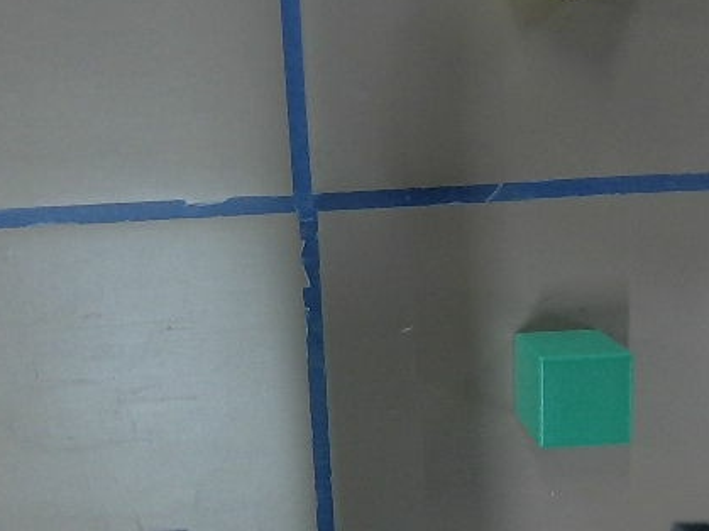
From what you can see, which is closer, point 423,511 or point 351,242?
point 351,242

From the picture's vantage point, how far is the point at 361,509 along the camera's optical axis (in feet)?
1.496

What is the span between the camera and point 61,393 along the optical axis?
0.432 metres

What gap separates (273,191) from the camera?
1.377 feet

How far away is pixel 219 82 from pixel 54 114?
0.281ft

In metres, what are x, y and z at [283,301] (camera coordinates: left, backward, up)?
(0.039, -0.431, -0.020)

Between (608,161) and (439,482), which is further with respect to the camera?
(439,482)

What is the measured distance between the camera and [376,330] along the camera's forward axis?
1.434ft

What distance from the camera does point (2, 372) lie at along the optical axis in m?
0.428

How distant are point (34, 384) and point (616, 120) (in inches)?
13.70

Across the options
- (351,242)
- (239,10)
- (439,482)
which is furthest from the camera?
(439,482)

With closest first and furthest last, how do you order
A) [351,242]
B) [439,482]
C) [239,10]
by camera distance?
1. [239,10]
2. [351,242]
3. [439,482]

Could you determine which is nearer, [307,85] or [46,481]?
[307,85]

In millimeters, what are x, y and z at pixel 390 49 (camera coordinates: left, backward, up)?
(-19, -410, 113)

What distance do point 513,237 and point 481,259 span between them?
21 millimetres

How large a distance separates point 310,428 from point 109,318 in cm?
12.7

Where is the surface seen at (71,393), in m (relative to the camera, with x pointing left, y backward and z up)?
(0.155, -0.432, -0.070)

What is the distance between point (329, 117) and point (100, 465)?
23.1 cm

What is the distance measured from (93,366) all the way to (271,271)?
110mm

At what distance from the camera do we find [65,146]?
0.408m

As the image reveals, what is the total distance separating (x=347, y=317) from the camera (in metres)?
0.435

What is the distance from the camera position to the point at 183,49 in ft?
1.323

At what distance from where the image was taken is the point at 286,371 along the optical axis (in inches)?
17.25
